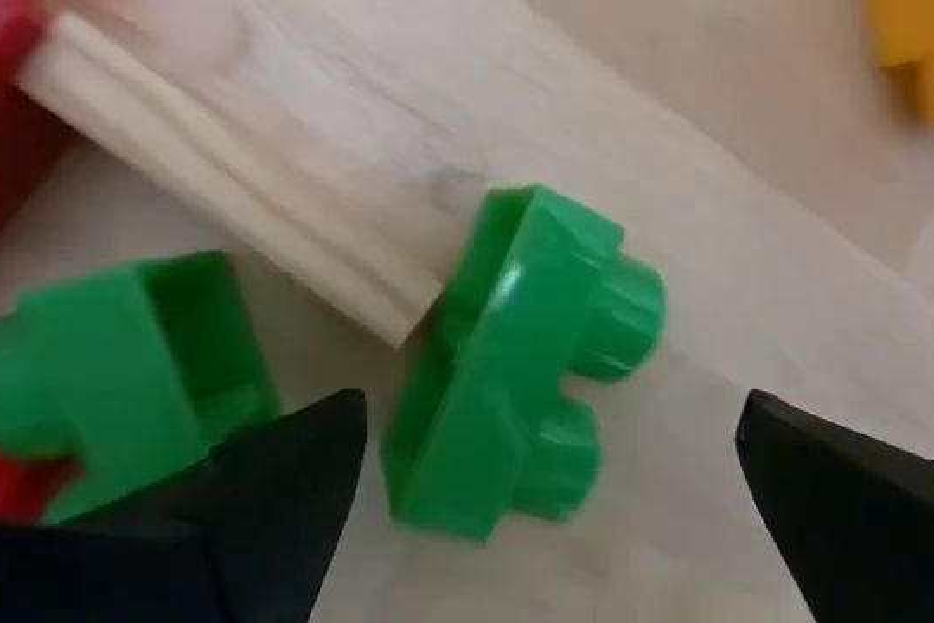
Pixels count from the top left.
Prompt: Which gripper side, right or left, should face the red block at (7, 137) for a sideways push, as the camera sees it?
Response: left

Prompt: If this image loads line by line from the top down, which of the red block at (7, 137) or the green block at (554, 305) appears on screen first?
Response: the red block

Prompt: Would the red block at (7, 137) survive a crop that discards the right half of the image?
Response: yes

